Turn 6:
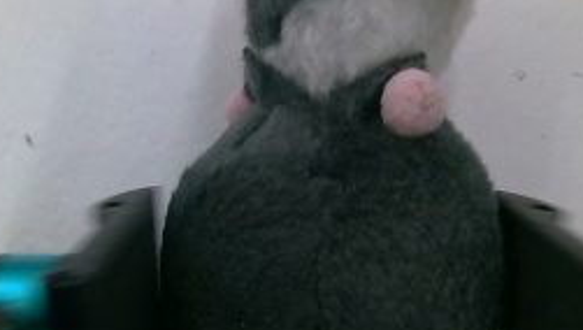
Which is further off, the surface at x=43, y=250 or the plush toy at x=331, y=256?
surface at x=43, y=250
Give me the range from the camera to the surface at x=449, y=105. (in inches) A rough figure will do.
5
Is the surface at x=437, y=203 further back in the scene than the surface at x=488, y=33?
No.
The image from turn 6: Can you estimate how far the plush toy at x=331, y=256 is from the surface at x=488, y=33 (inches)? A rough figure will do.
4
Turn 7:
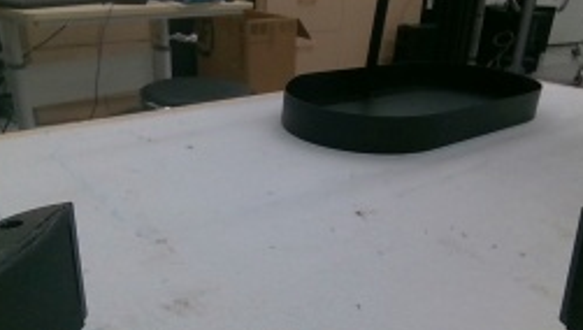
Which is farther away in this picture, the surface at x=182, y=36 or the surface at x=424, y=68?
surface at x=182, y=36
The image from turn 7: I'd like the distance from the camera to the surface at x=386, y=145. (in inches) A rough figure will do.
15
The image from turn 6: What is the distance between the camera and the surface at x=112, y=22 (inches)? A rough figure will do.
5
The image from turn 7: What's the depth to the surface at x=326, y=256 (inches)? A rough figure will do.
10
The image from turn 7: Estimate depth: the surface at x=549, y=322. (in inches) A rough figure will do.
8
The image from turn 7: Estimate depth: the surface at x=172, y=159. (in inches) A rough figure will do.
14
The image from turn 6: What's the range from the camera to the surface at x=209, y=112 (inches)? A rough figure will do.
5
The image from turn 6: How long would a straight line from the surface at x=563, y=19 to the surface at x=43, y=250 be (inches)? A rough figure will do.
6
